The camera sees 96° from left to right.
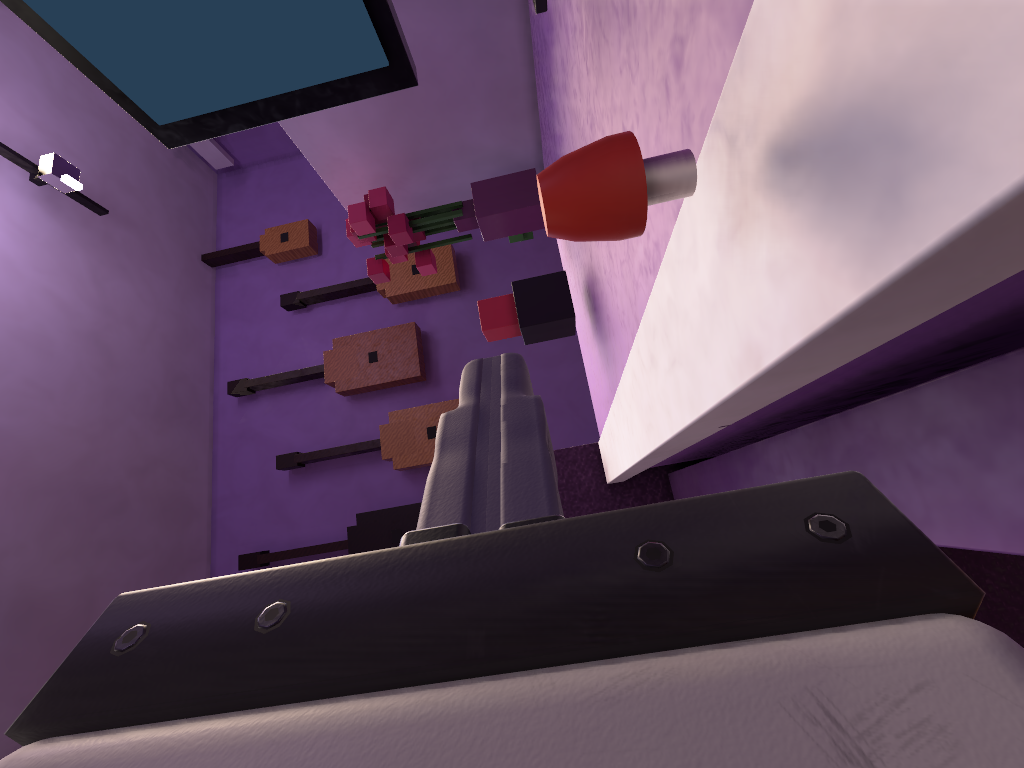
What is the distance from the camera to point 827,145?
0.393 feet

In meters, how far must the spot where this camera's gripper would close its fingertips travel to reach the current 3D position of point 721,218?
0.120

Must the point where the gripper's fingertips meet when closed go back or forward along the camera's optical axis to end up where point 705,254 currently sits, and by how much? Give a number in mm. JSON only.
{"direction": "forward", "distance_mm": 63}

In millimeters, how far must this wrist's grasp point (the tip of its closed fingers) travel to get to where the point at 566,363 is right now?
3829

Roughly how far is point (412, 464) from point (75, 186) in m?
2.844

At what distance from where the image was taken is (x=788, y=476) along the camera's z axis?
18.84 inches

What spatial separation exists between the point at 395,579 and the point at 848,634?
0.052 meters

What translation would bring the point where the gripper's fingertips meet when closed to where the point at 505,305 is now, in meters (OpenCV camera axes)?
(-0.011, -0.186, 0.942)

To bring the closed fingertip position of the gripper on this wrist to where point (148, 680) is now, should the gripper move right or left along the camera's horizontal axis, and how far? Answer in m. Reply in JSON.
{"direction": "left", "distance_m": 0.041}

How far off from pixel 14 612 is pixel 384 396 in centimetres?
251.3

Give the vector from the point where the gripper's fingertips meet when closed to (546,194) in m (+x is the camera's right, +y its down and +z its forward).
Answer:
(0.016, -0.065, 0.007)

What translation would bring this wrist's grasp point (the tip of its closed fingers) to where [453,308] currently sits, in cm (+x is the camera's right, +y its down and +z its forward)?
(-53.2, -69.2, 407.2)

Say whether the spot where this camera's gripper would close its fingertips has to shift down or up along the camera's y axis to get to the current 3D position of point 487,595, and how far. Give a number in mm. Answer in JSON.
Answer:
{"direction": "down", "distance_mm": 27}

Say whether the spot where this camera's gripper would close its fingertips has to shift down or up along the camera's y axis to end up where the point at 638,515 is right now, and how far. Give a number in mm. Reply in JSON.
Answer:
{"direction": "down", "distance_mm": 19}

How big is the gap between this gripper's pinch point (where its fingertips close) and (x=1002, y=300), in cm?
23.9

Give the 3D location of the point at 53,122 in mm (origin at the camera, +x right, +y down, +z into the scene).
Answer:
(-3278, -1870, 3294)

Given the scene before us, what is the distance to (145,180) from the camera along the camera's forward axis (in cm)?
401.9

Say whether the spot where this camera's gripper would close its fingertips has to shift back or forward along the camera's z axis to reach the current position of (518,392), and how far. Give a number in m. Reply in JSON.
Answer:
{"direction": "back", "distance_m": 0.028}

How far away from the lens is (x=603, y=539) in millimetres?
61

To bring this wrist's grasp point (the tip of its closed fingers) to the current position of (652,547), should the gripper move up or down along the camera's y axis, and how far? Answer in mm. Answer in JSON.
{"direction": "down", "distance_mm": 21}
